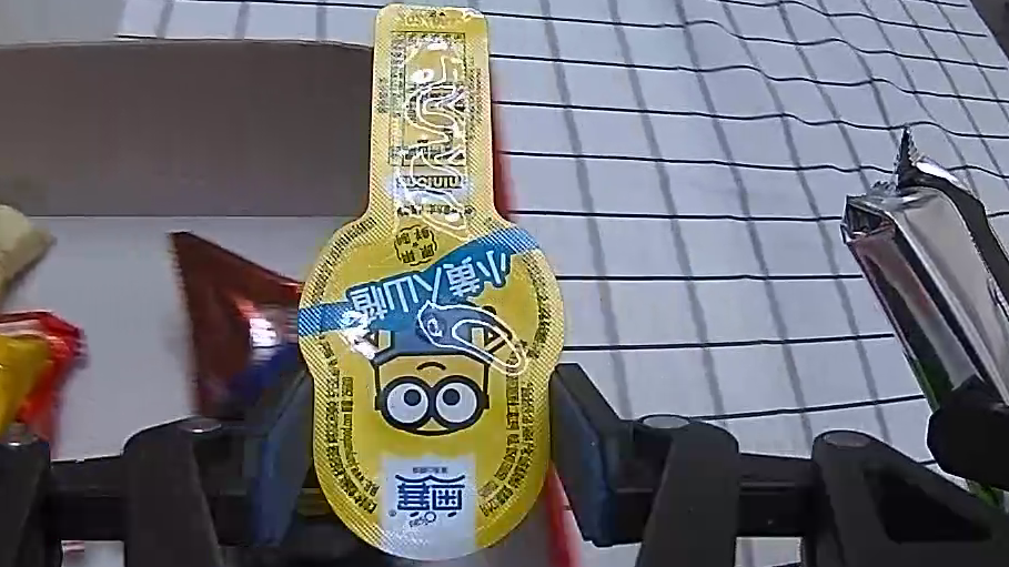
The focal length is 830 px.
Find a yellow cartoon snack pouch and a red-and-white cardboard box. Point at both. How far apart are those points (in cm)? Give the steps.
Yellow cartoon snack pouch: at (430, 311), depth ≈ 15.1 cm
Red-and-white cardboard box: at (115, 145), depth ≈ 34.8 cm
Difference across the image ≈ 14.4 cm
Depth difference = 34.8 − 15.1 = 19.7 cm
Distance = √(difference across the image² + depth difference²) = √(14.4² + 19.7²) = 24.4 cm
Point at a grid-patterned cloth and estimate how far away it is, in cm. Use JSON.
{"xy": [702, 81], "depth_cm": 49.8}
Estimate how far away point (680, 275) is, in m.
0.406
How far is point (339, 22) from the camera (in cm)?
49.0
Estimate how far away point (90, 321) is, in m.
0.350
